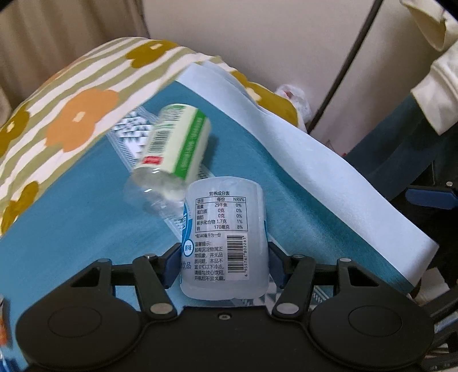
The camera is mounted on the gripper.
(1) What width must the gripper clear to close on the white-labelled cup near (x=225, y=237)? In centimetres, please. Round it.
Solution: Around 5 cm across.
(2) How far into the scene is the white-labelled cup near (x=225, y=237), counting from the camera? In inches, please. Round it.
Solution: I'd estimate 5 in.
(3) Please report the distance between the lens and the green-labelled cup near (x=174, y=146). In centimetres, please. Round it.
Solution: The camera is 17 cm from the green-labelled cup near (x=174, y=146).
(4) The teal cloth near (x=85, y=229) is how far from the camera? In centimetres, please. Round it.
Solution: It's 20 cm away.
